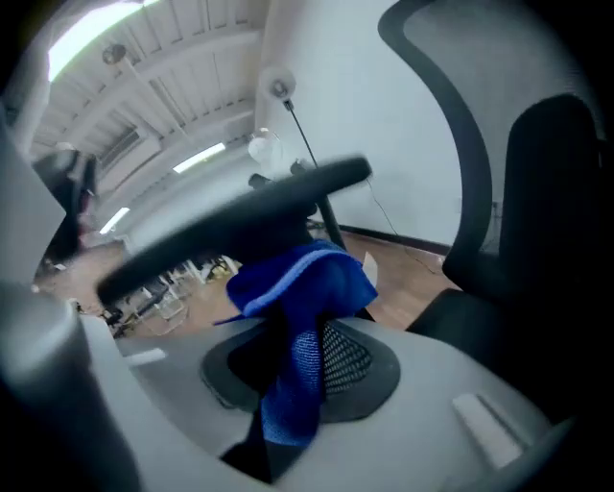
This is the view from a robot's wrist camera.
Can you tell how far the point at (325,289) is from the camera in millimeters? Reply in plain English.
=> The estimated depth of the point at (325,289) from the camera is 101 millimetres.
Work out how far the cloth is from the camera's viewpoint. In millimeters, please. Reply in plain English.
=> From the viewpoint of this photo, the cloth is 99 millimetres away.
